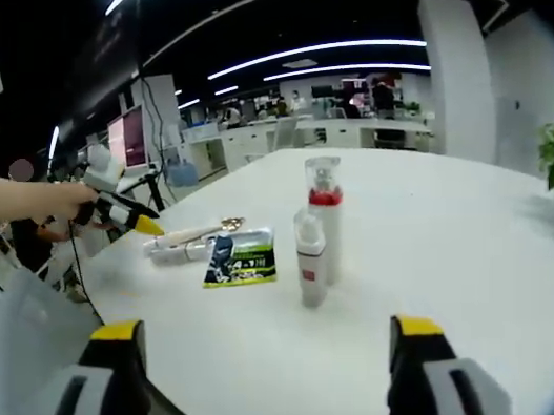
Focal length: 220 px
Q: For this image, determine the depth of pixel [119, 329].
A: Around 3 in.
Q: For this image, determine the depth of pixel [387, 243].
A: Around 14 in.
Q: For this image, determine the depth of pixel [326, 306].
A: Around 10 in.
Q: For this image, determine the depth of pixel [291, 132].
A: Around 84 in.
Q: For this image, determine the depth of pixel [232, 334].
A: Around 9 in.
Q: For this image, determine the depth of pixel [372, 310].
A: Around 9 in.
